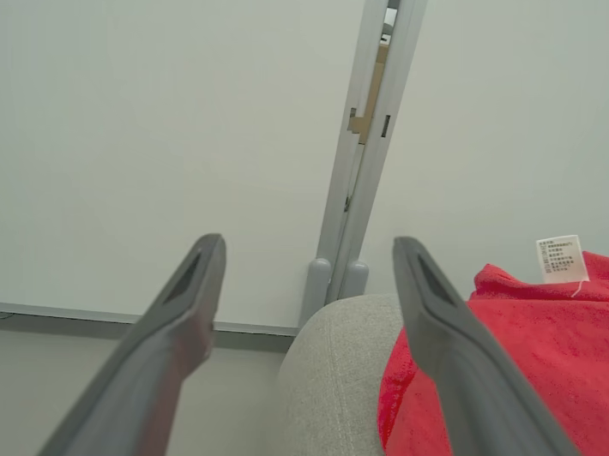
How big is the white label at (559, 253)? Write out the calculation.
True span ~ 2.9 cm
Endpoints: (557, 237), (565, 282)
Span in the image = sqrt((565 - 557)**2 + (282 - 237)**2) = 46 px
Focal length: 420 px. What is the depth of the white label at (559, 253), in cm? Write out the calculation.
Distance = focal length * true span / span in the image = 420 * 2.9 / 46 = 26.5 cm
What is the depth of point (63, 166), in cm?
64.9
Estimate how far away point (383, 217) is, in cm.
71.9
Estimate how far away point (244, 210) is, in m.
0.698
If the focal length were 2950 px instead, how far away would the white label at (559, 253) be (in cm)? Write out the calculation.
Distance = focal length * true span / span in the image = 2950 * 2.9 / 46 = 186.0 cm
